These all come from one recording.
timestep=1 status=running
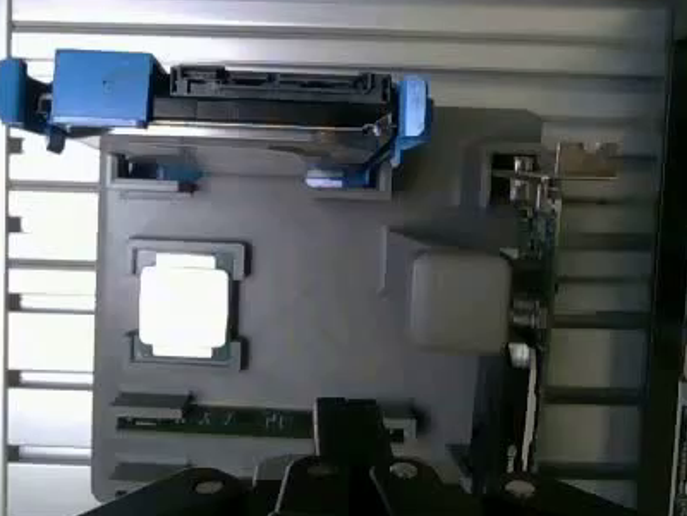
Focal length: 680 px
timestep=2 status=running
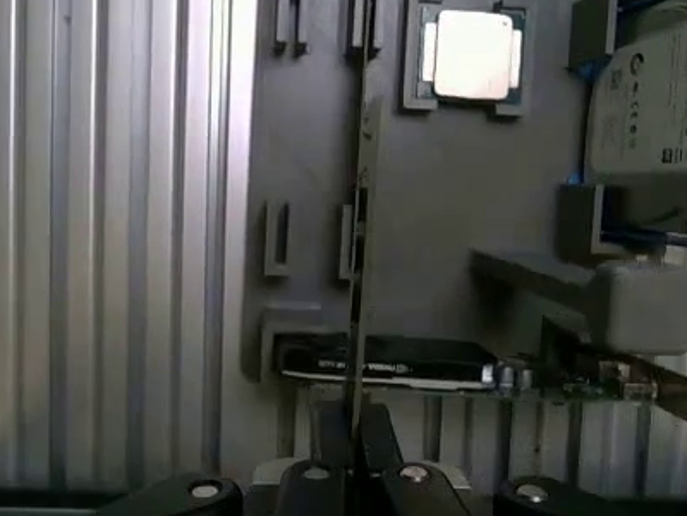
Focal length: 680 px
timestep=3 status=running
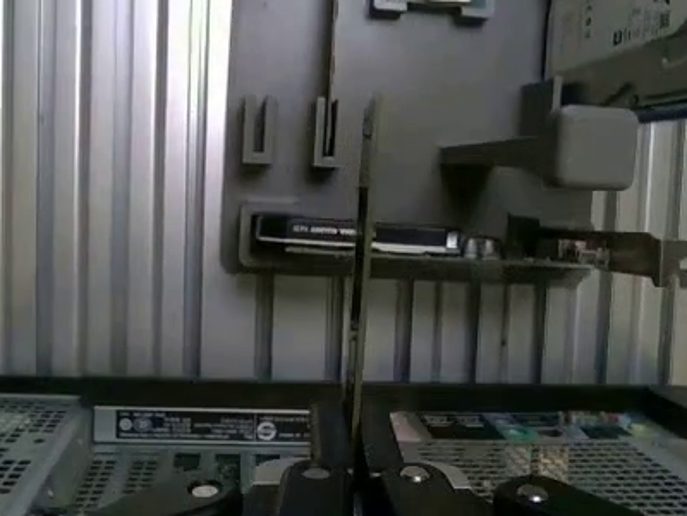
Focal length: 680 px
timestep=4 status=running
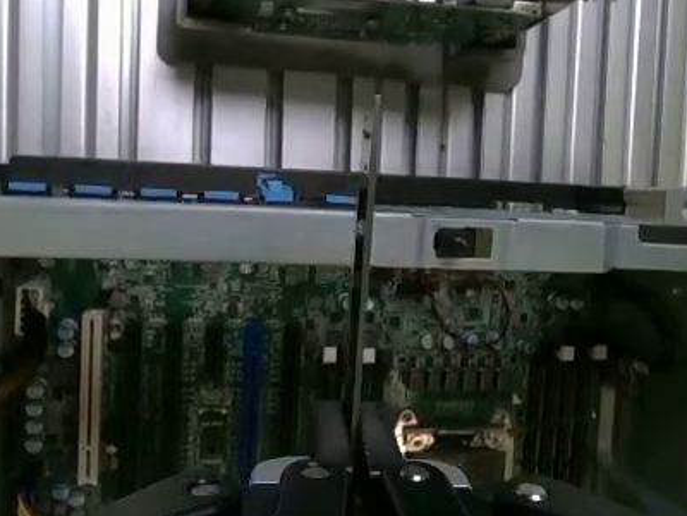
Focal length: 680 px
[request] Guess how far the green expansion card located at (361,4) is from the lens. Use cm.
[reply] 29.9 centimetres.
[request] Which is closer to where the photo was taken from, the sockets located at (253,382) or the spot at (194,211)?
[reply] The spot at (194,211).
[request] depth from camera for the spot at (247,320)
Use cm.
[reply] 36.0 centimetres.
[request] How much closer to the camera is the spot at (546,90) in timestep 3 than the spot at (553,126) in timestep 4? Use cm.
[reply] 6.4 centimetres.
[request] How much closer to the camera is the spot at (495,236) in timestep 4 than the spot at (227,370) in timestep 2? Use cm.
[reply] 12.6 centimetres.
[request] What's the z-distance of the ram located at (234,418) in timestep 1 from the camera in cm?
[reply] 33.3 centimetres.
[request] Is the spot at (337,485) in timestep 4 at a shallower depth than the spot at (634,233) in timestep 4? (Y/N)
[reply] Y.
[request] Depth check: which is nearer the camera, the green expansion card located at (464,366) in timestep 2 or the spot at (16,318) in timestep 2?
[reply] The green expansion card located at (464,366) in timestep 2.
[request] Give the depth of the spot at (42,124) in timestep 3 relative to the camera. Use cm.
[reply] 34.1 centimetres.
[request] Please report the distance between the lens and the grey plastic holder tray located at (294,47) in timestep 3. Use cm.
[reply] 35.2 centimetres.
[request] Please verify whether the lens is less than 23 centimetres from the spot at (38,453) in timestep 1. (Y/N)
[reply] N.
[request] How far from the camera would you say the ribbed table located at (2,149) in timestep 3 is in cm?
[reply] 33.8 centimetres.
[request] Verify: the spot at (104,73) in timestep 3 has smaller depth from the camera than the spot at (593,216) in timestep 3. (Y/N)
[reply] Y.
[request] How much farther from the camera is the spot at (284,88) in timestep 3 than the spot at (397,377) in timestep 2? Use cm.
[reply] 7.4 centimetres.
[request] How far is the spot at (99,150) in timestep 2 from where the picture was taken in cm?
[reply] 33.1 centimetres.
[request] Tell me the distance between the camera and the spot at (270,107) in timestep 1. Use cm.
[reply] 18.1 centimetres.
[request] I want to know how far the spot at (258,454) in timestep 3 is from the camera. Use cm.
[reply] 35.4 centimetres.
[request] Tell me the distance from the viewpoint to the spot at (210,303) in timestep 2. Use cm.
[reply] 34.6 centimetres.
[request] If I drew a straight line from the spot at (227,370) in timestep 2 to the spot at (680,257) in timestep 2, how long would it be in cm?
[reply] 25.5 centimetres.
